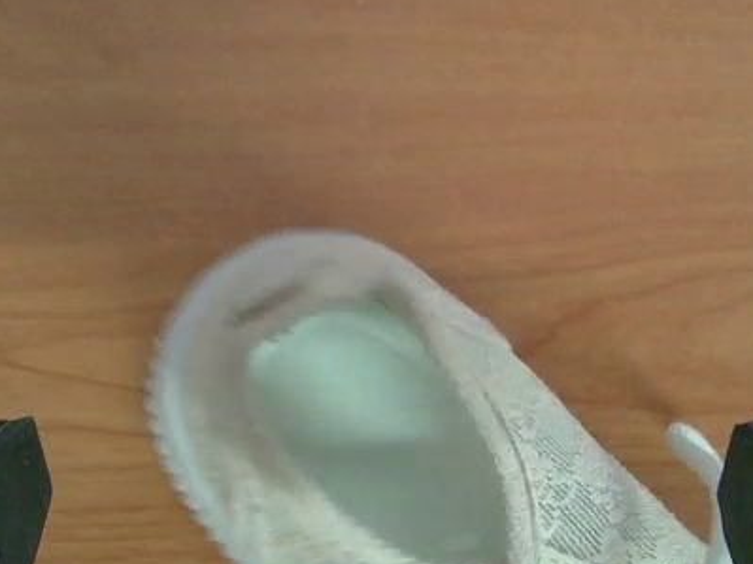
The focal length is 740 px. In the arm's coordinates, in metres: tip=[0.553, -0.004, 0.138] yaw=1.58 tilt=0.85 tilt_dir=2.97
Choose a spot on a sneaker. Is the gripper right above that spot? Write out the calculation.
Sneaker: at (399, 487)
Spot straight below the gripper: (309, 486)
Offset right in the image ≈ 0.023 m
Offset up in the image ≈ 0.000 m
Image right, in the arm's axes = (cos(yaw), sin(yaw)) = (cos(1.58), sin(1.58)) = (-0.009, 1.000)
Image up, in the arm's axes = (-sin(yaw), cos(yaw)) = (-1.000, -0.009)
Move = offset right * image right + offset up * image up = 0.023 * (-0.009, 1.000) + 0.000 * (-1.000, -0.009) = (0.000, 0.023) m
Target = tip + move = (0.553, -0.004) + (0.000, 0.023) = (0.553, 0.019) m
Distance to move = sqrt(0.000^2 + 0.023^2) = 0.023 m
Lined up (within 0.02 m)? 0.023 >= 0.02, so no
